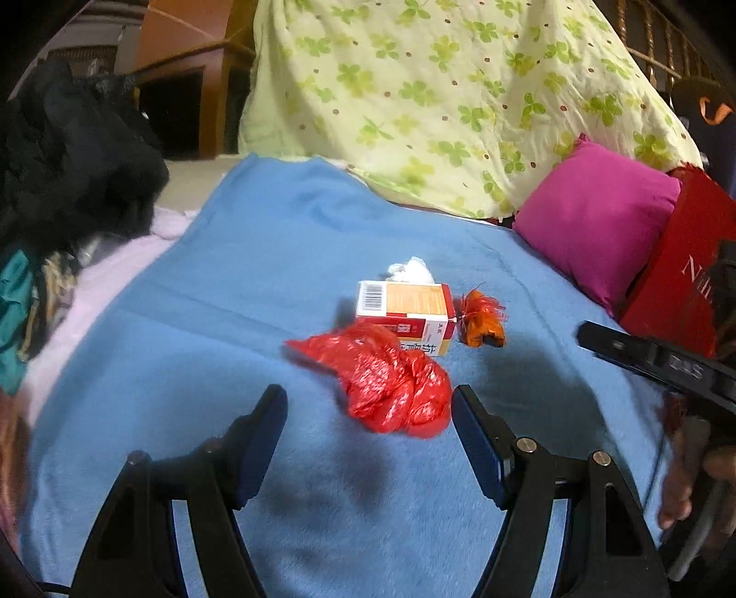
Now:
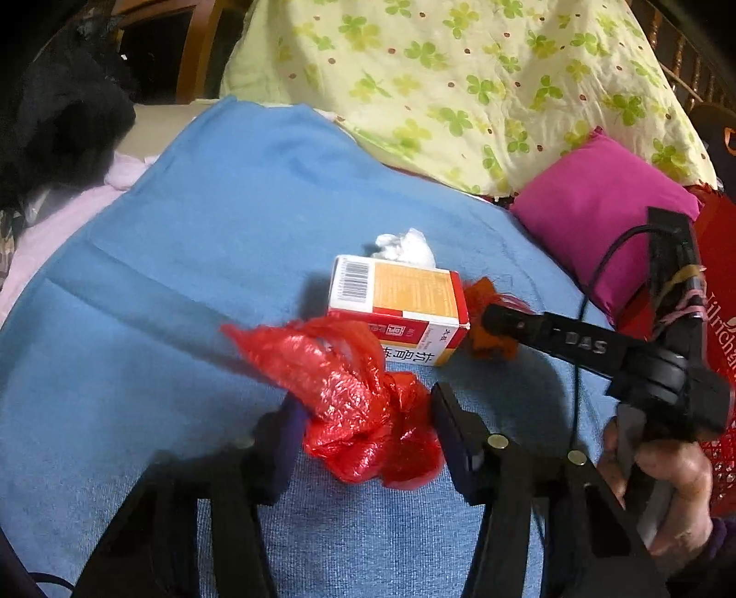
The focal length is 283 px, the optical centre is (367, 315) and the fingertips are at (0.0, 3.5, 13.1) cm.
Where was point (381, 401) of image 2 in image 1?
[398, 371]
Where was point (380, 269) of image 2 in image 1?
[390, 288]
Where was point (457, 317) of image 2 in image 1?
[446, 314]
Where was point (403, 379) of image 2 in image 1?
[414, 353]
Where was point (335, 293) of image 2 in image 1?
[360, 306]
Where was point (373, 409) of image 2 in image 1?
[393, 377]
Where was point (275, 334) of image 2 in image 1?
[321, 337]
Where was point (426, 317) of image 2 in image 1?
[423, 316]
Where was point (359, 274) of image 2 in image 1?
[376, 292]
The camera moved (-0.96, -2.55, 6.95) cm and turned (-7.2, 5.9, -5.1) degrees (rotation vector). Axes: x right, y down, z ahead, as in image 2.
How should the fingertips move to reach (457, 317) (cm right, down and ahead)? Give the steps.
Same point in image 1: (446, 314)
Lens distortion: small
Corrected for the turn = (446, 314) rotated by (7.2, -5.9, 5.1) degrees = (417, 284)
Disparity in x = 417 - 457 = -40 px
Pixels from centre = 417 - 367 = 50 px
Depth = (focal length × move right - pixels from centre × move ahead) / disparity = (283 × (-0.96) - 50 × 6.95) / (-40) = (-271.68 - 347.5) / (-40) = -619.18 / (-40) = 15.5 cm
Right of the camera ≈ 5.1 cm
Down from the camera ≈ 0.1 cm
From the fingertips = (right, down, depth) - fingertips = (5.1, 0.1, 15.5) - (0.0, 3.5, 13.1) = (5.1, -3.4, 2.4) cm
Would closing now pinch that exact spot? no
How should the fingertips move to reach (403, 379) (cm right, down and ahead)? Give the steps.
Same point in image 1: (414, 353)
Lens distortion: small
Corrected for the turn = (414, 353) rotated by (7.2, -5.9, 5.1) degrees = (382, 320)
Disparity in y = 320 - 379 = -59 px
Pixels from centre = 320 - 315 = 5 px
Depth = (focal length × move down - pixels from centre × move ahead) / disparity = (283 × (-2.55) - 5 × 6.95) / (-59) = (-721.65 - 34.75) / (-59) = -756.4 / (-59) = 12.8 cm
Right of the camera = (x - centre x) × depth / focal length = (403 - 367) × 12.8 / 283 = 1.6 cm
Down from the camera = (y - centre y) × depth / focal length = (379 - 315) × 12.8 / 283 = 2.9 cm
From the fingertips = (right, down, depth) - fingertips = (1.6, 2.9, 12.8) - (0.0, 3.5, 13.1) = (1.6, -0.6, -0.3) cm
Would closing now pinch that exact spot? yes
